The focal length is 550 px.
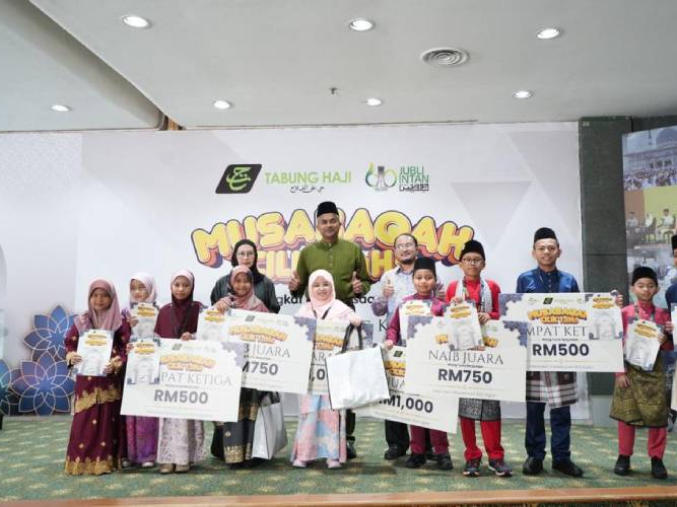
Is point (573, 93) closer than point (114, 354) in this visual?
No

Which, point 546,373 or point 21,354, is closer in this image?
point 546,373

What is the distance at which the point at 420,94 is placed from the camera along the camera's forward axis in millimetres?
5307

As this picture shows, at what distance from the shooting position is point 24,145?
6.48 meters

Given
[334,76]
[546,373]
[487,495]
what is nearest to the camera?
[487,495]

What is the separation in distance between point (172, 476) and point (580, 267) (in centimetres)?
442

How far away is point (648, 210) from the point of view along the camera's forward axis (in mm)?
5515

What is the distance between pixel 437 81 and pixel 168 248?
3.37 m

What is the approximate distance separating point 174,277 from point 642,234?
4.57 m

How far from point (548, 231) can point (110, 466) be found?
11.2 feet

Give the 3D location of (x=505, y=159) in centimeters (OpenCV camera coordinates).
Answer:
(183, -102, 594)

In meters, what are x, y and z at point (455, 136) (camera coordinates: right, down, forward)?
(1.29, -1.29, 6.03)

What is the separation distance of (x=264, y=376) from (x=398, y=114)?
3335mm

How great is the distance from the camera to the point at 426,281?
376 centimetres

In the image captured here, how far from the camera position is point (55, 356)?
615 centimetres

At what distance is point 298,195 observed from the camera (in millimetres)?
6118

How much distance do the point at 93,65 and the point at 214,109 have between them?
1.16 metres

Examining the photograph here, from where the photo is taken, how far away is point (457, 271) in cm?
589

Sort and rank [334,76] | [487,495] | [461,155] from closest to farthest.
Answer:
[487,495], [334,76], [461,155]

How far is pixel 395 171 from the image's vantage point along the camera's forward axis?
6.04 metres

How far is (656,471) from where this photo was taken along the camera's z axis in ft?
11.6

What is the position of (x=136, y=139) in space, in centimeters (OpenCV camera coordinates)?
(-226, -128, 632)

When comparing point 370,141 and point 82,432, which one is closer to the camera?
point 82,432
